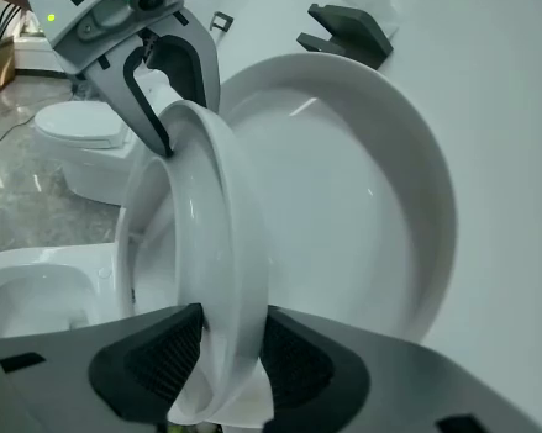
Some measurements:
Input: whether the spot at pixel (124, 146) is farther from the viewer than the spot at pixel (361, 193)
True or false?
Output: True.
Input: Find the difference in distance from the camera, the spot at pixel (251, 62) versus the spot at pixel (124, 307). Answer in millimetres. Number only.
Output: 304
Input: Which is nearest the camera out of the spot at pixel (73, 255) and the spot at pixel (112, 49)?
Output: spot at pixel (112, 49)
Input: Please compute the straight-line distance between the spot at pixel (73, 255) and the spot at pixel (251, 62). Answer in millimetres. Number only.
Output: 900
Input: Estimate the distance that separates the spot at pixel (82, 243) and the spot at pixel (124, 307). Answer in millimetres. Number only.
Output: 628
Input: camera to the spot at pixel (82, 243) distance pls
Answer in millimetres. Number only.
Output: 602
